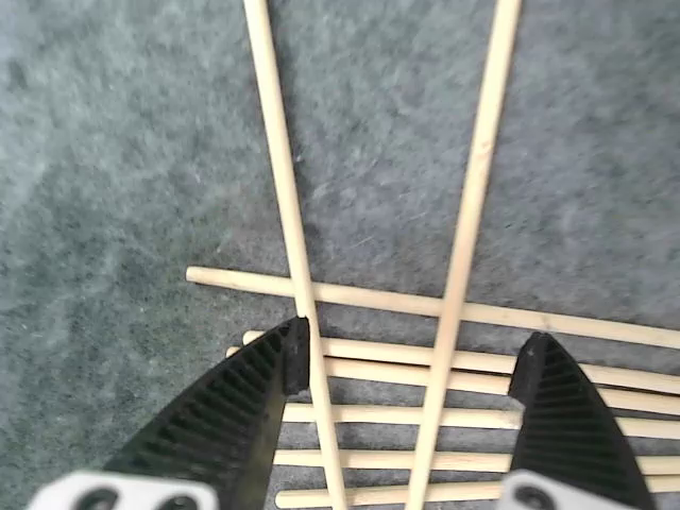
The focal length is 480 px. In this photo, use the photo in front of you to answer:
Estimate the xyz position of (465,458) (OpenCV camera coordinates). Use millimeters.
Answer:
(47, 75, 174)

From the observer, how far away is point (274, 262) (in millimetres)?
156

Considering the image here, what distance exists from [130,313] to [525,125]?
0.14m

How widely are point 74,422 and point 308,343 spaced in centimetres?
10.6

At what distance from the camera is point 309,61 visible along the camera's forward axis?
0.449 ft

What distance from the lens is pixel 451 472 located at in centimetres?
17.8

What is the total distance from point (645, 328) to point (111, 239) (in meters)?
0.17

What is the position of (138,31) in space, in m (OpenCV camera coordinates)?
(-0.055, -0.061, 0.136)

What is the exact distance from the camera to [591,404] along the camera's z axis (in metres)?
0.09

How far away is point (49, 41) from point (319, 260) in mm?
100

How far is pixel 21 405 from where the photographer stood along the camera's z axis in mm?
171

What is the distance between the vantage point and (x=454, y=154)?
0.472 ft

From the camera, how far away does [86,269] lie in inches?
6.19

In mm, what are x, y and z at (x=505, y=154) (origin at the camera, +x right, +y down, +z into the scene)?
(51, -28, 144)

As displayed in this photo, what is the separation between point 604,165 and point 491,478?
0.12 metres

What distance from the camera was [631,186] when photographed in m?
0.15

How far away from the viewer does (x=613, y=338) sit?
0.522 feet

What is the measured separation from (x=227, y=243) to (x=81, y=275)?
5.0cm
